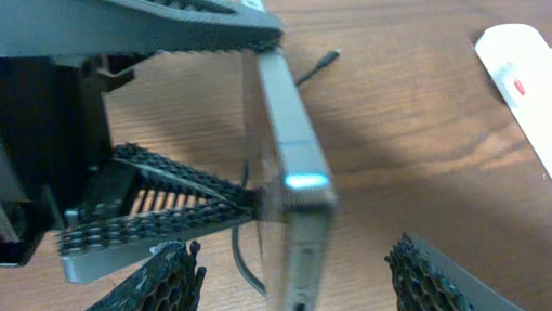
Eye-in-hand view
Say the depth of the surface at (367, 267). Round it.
29 centimetres.
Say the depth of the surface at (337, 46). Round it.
39 centimetres.
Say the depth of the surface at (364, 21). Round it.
41 centimetres.
